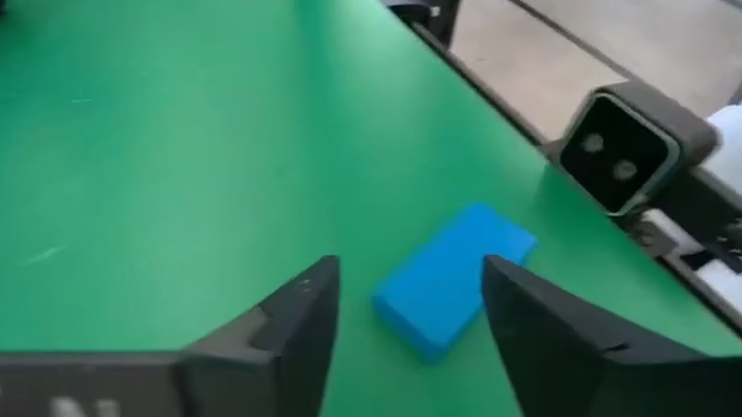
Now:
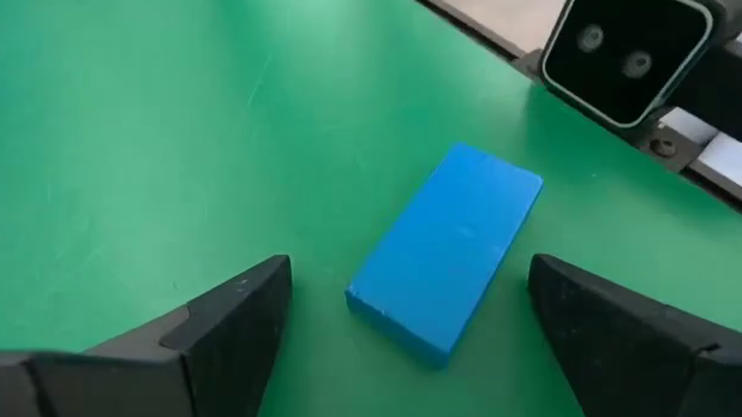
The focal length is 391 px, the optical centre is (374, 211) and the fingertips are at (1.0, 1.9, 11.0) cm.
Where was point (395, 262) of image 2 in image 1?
[412, 279]
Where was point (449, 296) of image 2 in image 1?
[448, 309]
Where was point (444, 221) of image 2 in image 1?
[454, 258]
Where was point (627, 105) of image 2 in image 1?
[615, 198]
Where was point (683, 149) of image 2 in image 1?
[660, 242]
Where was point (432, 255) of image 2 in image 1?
[441, 279]
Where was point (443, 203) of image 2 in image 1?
[456, 245]
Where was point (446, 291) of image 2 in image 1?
[446, 306]
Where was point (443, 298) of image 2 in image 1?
[443, 310]
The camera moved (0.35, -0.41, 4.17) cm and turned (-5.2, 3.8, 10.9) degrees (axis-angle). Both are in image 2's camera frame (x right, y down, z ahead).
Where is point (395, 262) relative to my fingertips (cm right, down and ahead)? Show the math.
In image 1: (412, 279)
Lens distortion: small
Corrected for the turn = (412, 279) rotated by (5.2, -3.8, -10.9) degrees = (394, 237)
Parallax in y = 237 - 262 = -25 px
Pixels from centre = 237 - 211 = 26 px
Depth = (focal length × move down - pixels from centre × move ahead) / parallax = (391 × (-0.41) - 26 × 4.17) / (-25) = (-160.31 - 108.42) / (-25) = -268.73 / (-25) = 10.7 cm
Right of the camera = (x - centre x) × depth / focal length = (395 - 374) × 10.7 / 391 = 0.6 cm
Down from the camera = (y - centre y) × depth / focal length = (262 - 211) × 10.7 / 391 = 1.4 cm
From the fingertips = (right, down, depth) - fingertips = (0.6, 1.4, 10.7) - (1.0, 1.9, 11.0) = (-0.4, -0.5, -0.3) cm
Is that point where the fingertips would close? yes
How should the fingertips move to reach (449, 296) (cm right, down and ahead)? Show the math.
In image 1: (448, 309)
Lens distortion: small
Corrected for the turn = (448, 309) rotated by (5.2, -3.8, -10.9) degrees = (434, 259)
Parallax in y = 259 - 296 = -37 px
Pixels from centre = 259 - 211 = 48 px
Depth = (focal length × move down - pixels from centre × move ahead) / parallax = (391 × (-0.41) - 48 × 4.17) / (-37) = (-160.31 - 200.16) / (-37) = -360.47 / (-37) = 9.7 cm
Right of the camera = (x - centre x) × depth / focal length = (449 - 374) × 9.7 / 391 = 1.9 cm
Down from the camera = (y - centre y) × depth / focal length = (296 - 211) × 9.7 / 391 = 2.1 cm
From the fingertips = (right, down, depth) - fingertips = (1.9, 2.1, 9.7) - (1.0, 1.9, 11.0) = (0.9, 0.2, -1.3) cm
Is that point where the fingertips would close? yes
